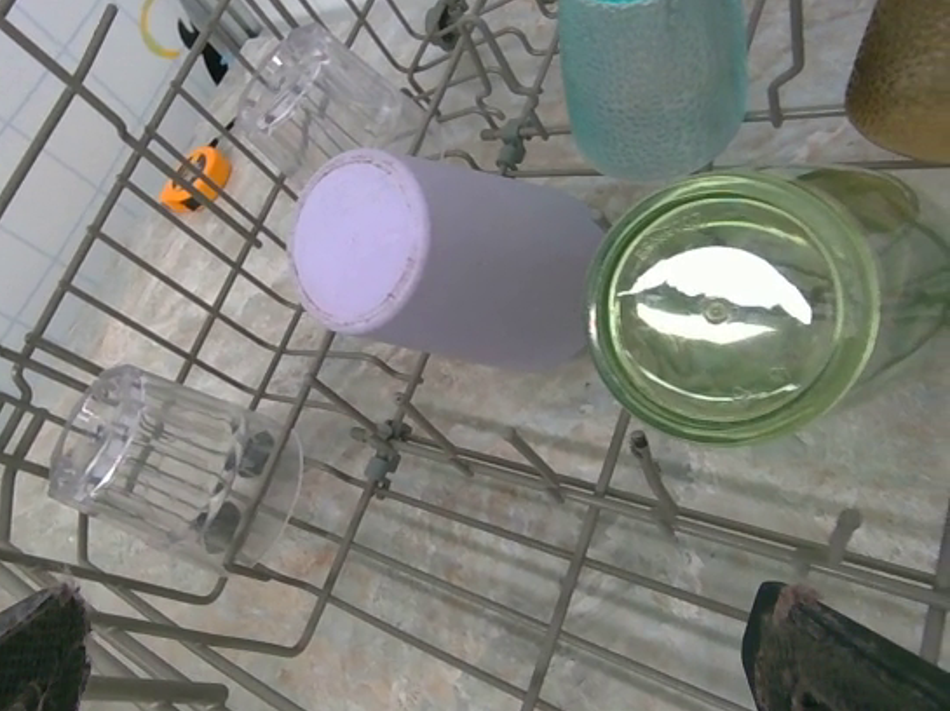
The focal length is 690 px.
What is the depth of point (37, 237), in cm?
65.5
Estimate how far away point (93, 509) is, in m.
0.29
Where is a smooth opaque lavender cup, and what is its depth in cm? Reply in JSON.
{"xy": [452, 260], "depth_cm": 21.2}
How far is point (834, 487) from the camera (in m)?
0.26
